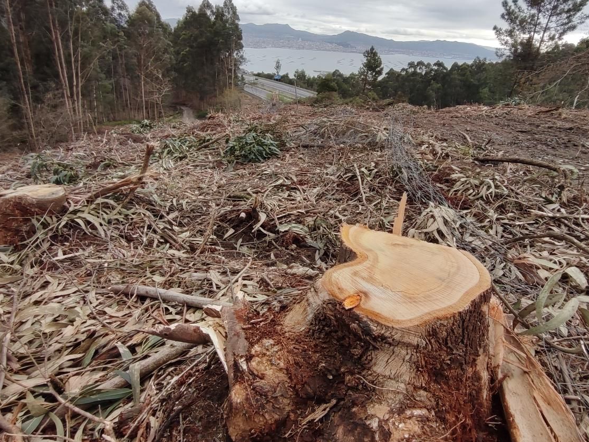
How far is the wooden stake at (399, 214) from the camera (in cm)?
183.5
